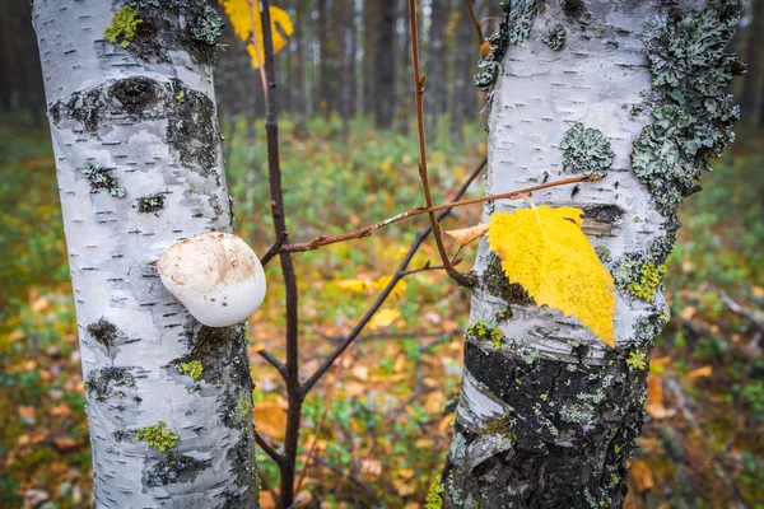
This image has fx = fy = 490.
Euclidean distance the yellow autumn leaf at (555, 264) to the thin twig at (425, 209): 53 mm
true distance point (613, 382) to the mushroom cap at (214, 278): 183 mm
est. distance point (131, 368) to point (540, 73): 223 mm
